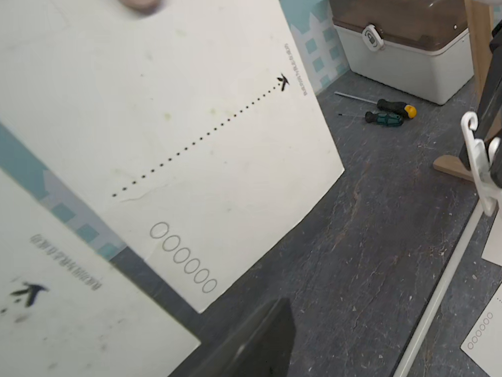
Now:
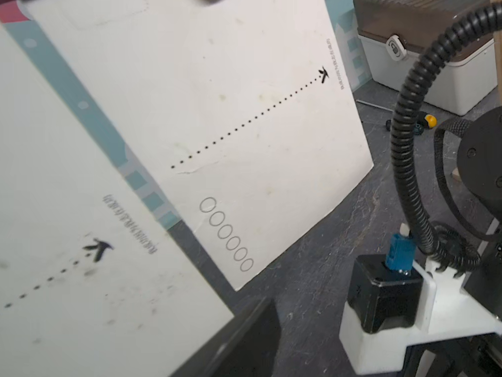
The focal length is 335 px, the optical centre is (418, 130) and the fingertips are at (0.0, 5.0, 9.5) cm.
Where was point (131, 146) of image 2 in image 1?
[61, 178]
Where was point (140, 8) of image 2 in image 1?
[59, 26]
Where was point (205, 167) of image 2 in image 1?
[153, 191]
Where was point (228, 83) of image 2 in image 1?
[172, 101]
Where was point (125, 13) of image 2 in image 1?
[41, 33]
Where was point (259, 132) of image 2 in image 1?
[213, 148]
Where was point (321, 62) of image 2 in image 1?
[280, 68]
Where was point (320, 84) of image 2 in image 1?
[280, 92]
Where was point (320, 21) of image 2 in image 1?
[276, 25]
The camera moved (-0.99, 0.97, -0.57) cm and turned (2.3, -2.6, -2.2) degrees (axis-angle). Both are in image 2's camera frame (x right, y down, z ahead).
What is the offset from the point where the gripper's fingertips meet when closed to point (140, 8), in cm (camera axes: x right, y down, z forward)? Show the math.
In image 1: (59, 26)
Lens distortion: small
Without the rotation = (59, 26) rotated by (-2.3, 2.6, 2.2) degrees = (98, 32)
Parallax in x = 98 − 140 = -42 px
Pixels from centre = 98 − 418 = -320 px
Depth = (focal length × move right − pixels from centre × move ahead) ÷ parallax = (335 × (-0.99) − (-320) × (-0.57)) ÷ (-42) = (-331.65 − 182.4) ÷ (-42) = -514.05 ÷ (-42) = 12.2 cm
Right of the camera ≈ -10.1 cm
Down from the camera ≈ -4.1 cm
From the fingertips = (right, down, depth) − fingertips = (-10.1, -4.1, 12.2) − (0.0, 5.0, 9.5) = (-10.1, -9.1, 2.7) cm
Would closing now pinch that exact spot? no
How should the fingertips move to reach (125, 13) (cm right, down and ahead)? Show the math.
In image 1: (41, 33)
Lens distortion: small
Without the rotation = (41, 33) rotated by (-2.3, 2.6, 2.2) degrees = (81, 38)
Parallax in x = 81 − 125 = -44 px
Pixels from centre = 81 − 418 = -337 px
Depth = (focal length × move right − pixels from centre × move ahead) ÷ parallax = (335 × (-0.99) − (-337) × (-0.57)) ÷ (-44) = (-331.65 − 192.09) ÷ (-44) = -523.74 ÷ (-44) = 11.9 cm
Right of the camera ≈ -10.4 cm
Down from the camera ≈ -3.9 cm
From the fingertips = (right, down, depth) − fingertips = (-10.4, -3.9, 11.9) − (0.0, 5.0, 9.5) = (-10.4, -8.9, 2.4) cm
Would closing now pinch that exact spot? no
